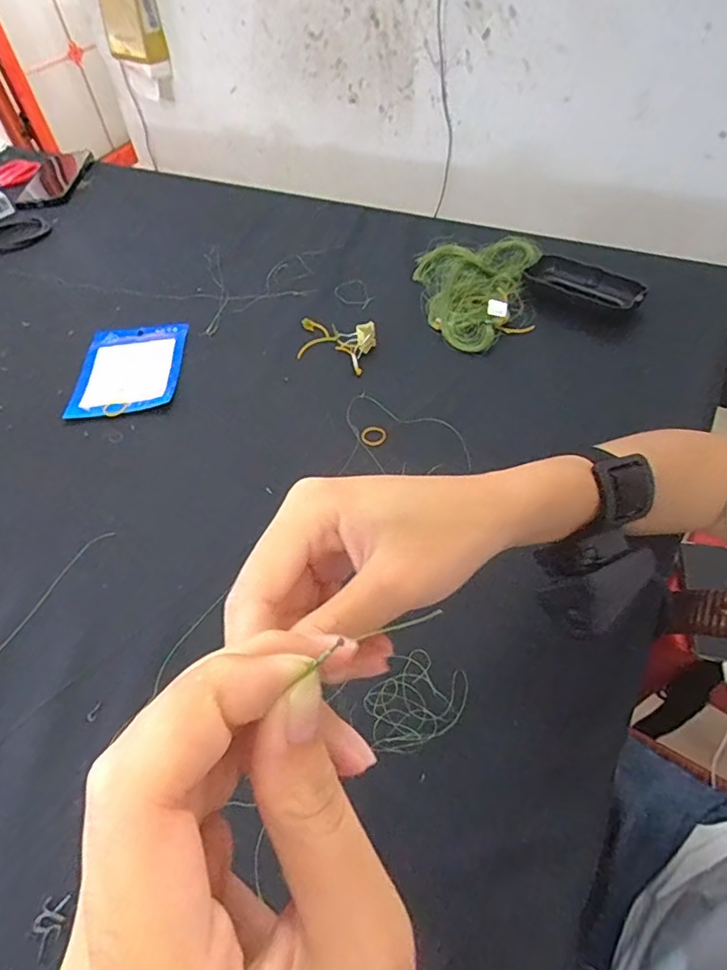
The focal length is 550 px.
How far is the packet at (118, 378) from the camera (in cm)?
52.8
